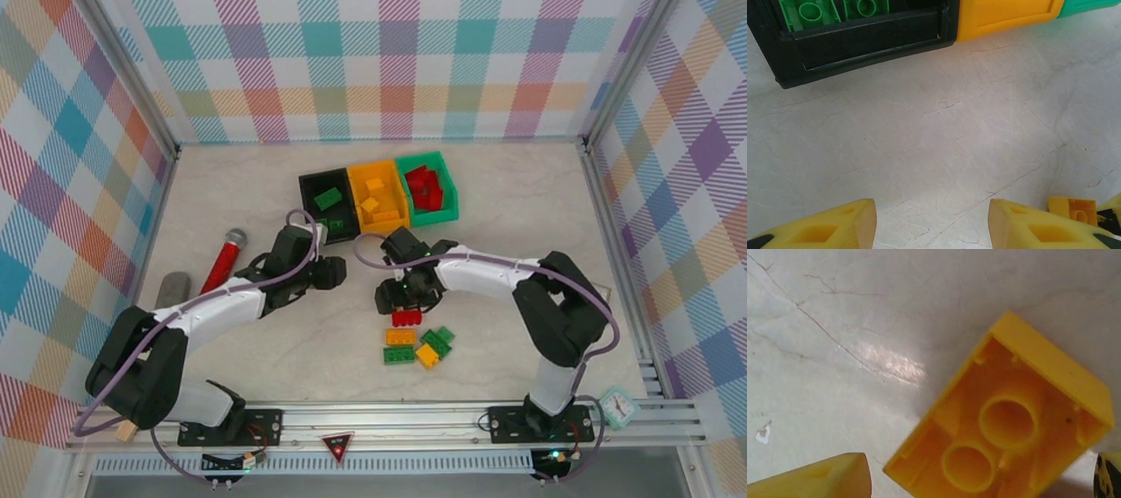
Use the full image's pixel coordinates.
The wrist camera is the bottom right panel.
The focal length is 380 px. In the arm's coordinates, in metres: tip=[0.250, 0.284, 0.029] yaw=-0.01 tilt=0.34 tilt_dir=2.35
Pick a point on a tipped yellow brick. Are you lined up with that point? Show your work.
Tipped yellow brick: pixel (998, 426)
Going straight down, the gripper lands at: (981, 472)
Error right in the image ≈ 0.005 m
Error up in the image ≈ 0.014 m
Image right, in the arm's axes = (cos(yaw), sin(yaw)) = (cos(-0.01), sin(-0.01)) = (1.000, -0.010)
Image up, in the arm's axes = (-sin(yaw), cos(yaw)) = (0.010, 1.000)
Move = error right × image right + error up × image up = 0.005 × (1.000, -0.010) + 0.014 × (0.010, 1.000) = (0.005, 0.014) m
Goal = tip + move = (0.250, 0.284) + (0.005, 0.014) = (0.255, 0.298) m
Distance to move = √(0.005² + 0.014²) = 0.015 m
Lined up (within 0.02 m)? 0.015 < 0.02, so yes
